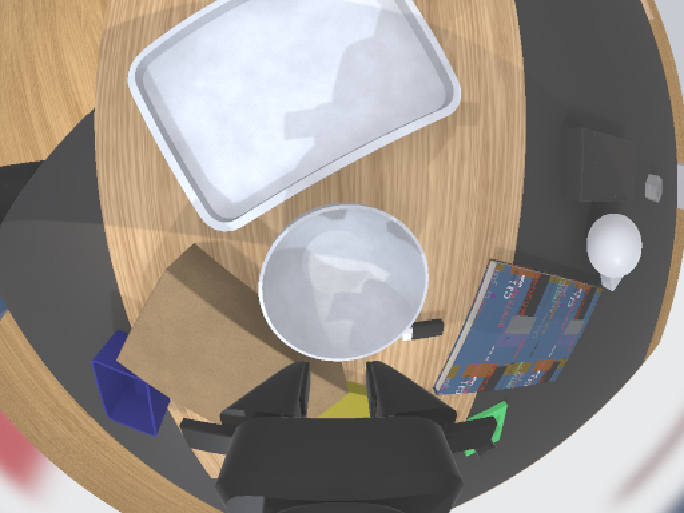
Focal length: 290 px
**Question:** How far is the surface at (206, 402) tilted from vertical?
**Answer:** 90 degrees

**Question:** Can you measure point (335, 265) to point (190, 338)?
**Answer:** 11.8 cm

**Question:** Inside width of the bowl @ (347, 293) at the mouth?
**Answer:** 10.0 cm

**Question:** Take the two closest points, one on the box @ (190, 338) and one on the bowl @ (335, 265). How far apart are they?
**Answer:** 0.7 cm

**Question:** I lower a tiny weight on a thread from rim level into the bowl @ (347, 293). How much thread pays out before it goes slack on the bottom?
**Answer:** 5.0 cm

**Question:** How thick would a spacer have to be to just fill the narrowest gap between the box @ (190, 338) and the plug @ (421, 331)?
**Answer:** 5.6 cm

